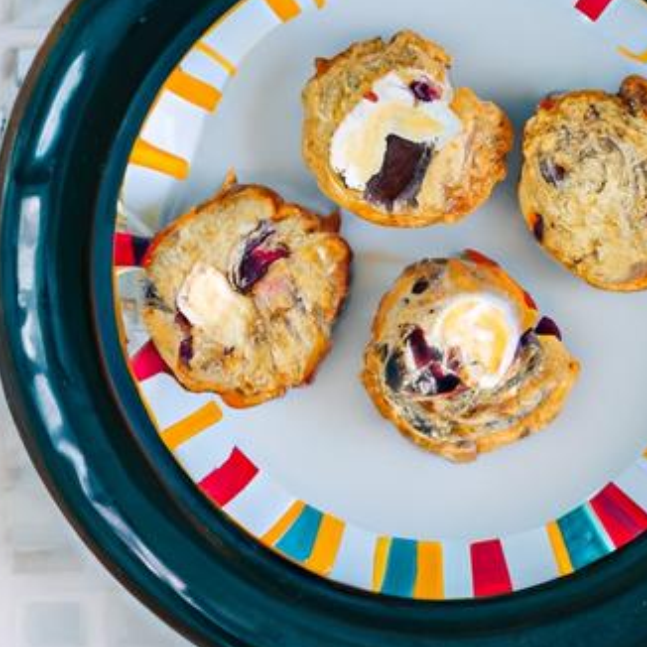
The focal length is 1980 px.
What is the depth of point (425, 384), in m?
0.590
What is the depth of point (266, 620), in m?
0.601
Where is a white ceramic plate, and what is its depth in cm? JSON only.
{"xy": [618, 338], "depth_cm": 61.3}
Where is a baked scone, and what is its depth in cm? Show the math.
Location: (245, 294)
Opposite edges: (201, 389), (286, 203)
Span in the image = √((286 - 201)² + (389 - 203)²) = 205 px
True span ≈ 6.2 cm
Depth = focal length · true span / span in the image = 1980 · 6.2 / 205 = 59.9 cm
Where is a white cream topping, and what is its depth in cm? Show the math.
Location: (389, 120)
Opposite edges: (330, 161), (451, 90)
Span in the image = √((451 - 330)² + (161 - 90)²) = 140 px
True span ≈ 4.2 cm
Depth = focal length · true span / span in the image = 1980 · 4.2 / 140 = 59.4 cm
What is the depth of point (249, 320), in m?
0.597
